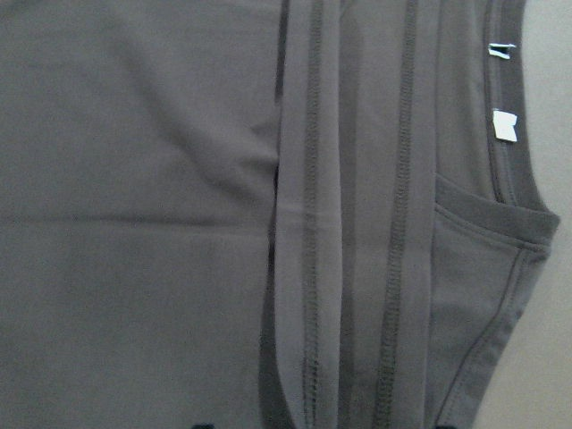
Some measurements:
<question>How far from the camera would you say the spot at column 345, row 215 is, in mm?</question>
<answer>About 222mm</answer>
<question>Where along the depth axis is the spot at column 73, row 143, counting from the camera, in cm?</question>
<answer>About 23.1cm</answer>
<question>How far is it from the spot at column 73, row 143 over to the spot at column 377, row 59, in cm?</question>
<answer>About 18.6cm</answer>
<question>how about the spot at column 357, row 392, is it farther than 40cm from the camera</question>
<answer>Nope</answer>
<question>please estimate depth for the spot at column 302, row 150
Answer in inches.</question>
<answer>About 9.1in</answer>
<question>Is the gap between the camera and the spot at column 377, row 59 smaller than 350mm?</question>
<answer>Yep</answer>
